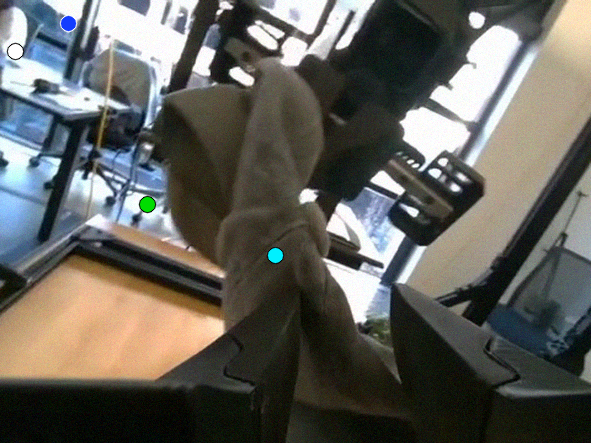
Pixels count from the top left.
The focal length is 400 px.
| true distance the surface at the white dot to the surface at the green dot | 1.22m |
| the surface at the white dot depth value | 2.45m |
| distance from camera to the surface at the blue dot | 2.94m |
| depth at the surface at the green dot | 2.98m |
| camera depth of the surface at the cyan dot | 0.11m |
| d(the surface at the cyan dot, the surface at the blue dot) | 3.59m |
